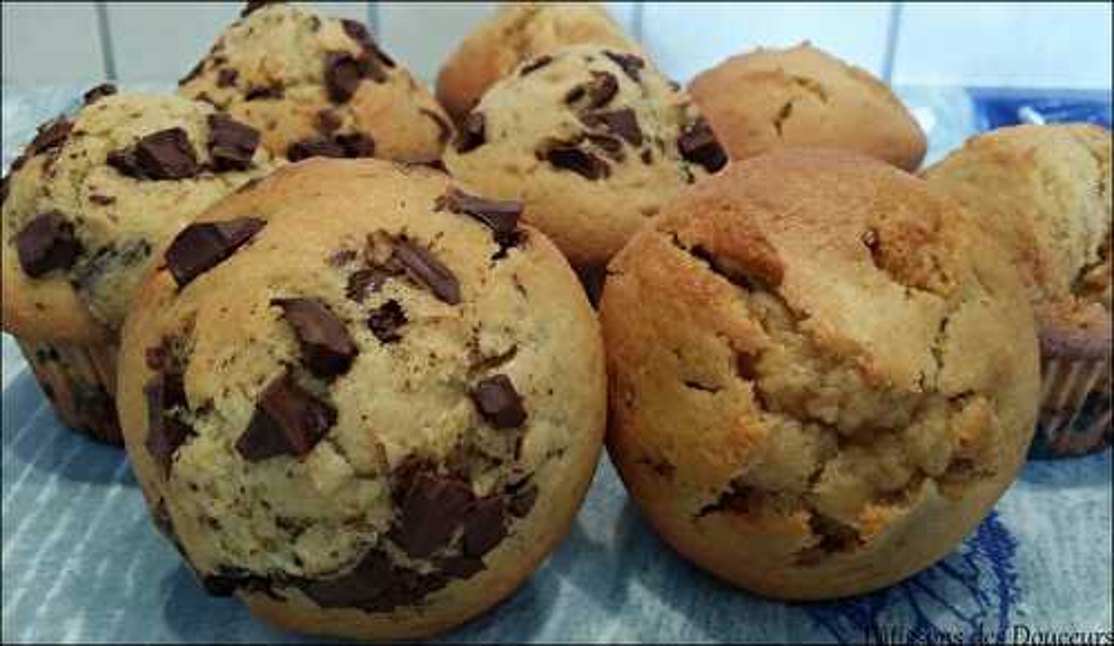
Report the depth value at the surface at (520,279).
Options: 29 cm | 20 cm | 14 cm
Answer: 29 cm
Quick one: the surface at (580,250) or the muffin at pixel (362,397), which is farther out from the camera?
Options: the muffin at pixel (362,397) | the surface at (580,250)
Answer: the surface at (580,250)
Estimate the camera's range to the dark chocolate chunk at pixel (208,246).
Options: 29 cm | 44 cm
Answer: 29 cm
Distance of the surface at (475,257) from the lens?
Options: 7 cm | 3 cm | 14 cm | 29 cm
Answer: 29 cm
